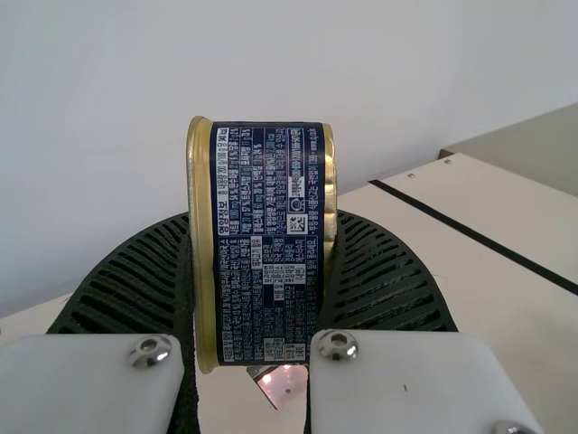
**Give me the range from the camera to the can.**
10.9 cm.

**Do you know how wide the can is?**
4.4 cm.

**Actual length of the can, please.**
7.9 cm.

